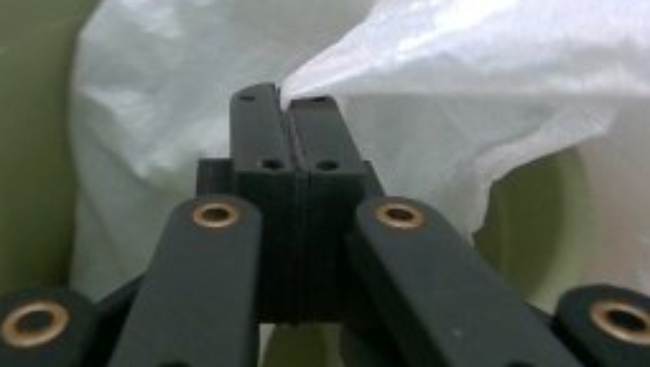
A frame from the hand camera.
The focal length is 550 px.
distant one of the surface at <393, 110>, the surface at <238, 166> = surface at <393, 110>
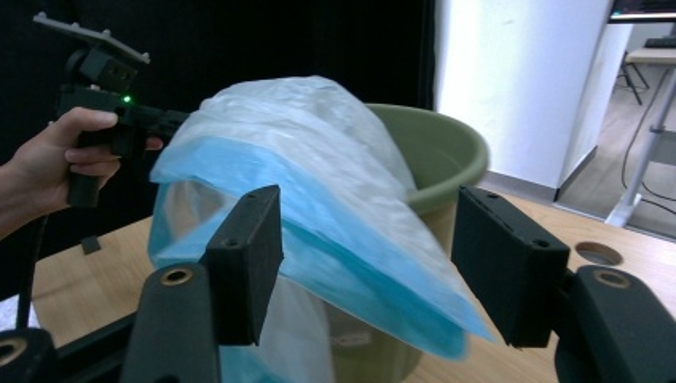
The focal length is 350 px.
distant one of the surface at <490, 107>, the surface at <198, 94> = surface at <490, 107>
